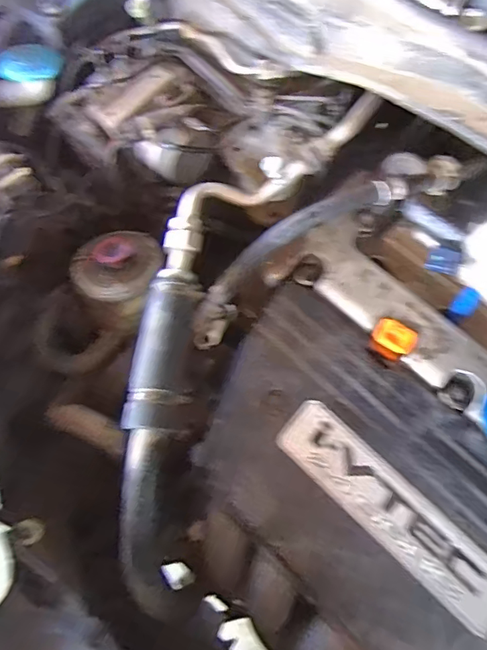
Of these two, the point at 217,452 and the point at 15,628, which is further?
the point at 217,452

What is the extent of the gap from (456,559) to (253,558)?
0.19 m

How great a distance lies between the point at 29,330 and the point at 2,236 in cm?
11.8

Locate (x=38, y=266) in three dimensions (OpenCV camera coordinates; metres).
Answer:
(-0.214, -0.066, 0.520)

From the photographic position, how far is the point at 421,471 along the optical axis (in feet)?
1.46

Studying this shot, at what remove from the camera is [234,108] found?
0.51m

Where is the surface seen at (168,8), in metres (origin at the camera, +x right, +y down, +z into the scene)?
(-0.087, -0.364, 0.506)

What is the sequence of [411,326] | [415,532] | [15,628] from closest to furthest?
[15,628]
[415,532]
[411,326]

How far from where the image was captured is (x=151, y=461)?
414 mm

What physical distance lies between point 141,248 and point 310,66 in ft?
0.83

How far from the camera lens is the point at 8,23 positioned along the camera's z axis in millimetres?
486

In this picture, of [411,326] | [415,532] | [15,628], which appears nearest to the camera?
[15,628]

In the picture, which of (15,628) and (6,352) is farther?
(6,352)

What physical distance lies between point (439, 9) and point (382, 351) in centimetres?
31.0

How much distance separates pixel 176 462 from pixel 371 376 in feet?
0.69

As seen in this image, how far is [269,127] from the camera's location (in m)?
0.56

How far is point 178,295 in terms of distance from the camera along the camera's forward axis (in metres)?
0.43

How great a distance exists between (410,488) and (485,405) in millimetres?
106

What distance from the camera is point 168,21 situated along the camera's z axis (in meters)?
0.51

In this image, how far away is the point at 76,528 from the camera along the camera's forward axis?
0.60 m

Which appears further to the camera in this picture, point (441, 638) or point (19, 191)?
point (19, 191)

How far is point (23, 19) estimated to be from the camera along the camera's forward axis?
0.49 m

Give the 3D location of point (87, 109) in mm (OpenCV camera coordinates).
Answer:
(-163, -226, 485)
